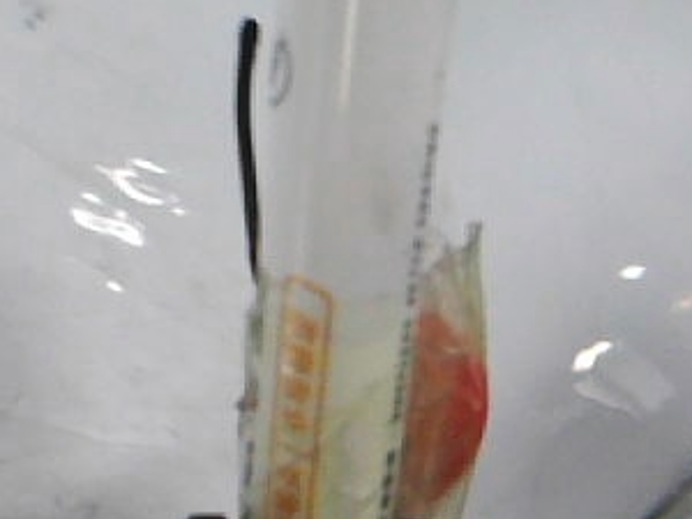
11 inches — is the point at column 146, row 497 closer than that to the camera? yes
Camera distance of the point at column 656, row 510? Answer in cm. That's 29.5 centimeters.
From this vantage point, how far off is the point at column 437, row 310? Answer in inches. 5.3 inches or so.
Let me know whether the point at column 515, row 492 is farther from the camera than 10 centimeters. yes
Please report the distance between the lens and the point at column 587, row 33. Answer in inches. Maybe 10.4 inches.
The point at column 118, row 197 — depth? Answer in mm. Around 178 millimeters.
